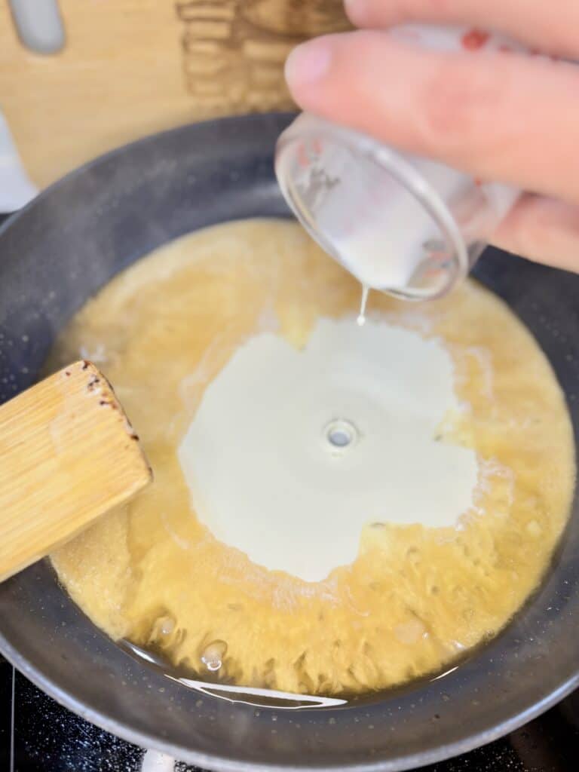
[request] How far from the camera would you say the surface at (192, 522) is, in millimetres? Roughly is fine.
[reply] 339
[request] Looking at this photo, would you say the glass measuring cup is nearer to the camera than the surface at (105, 35)? Return a boolean.
[reply] True
[request] Find the depth of the surface at (215, 233). Report lengths in millimetres. Roughly is fine.
[reply] 398
[request] how far away is the surface at (96, 466) from the camera in this shot
Report lengths in millimetres. Roughly is fine.
[reply] 314
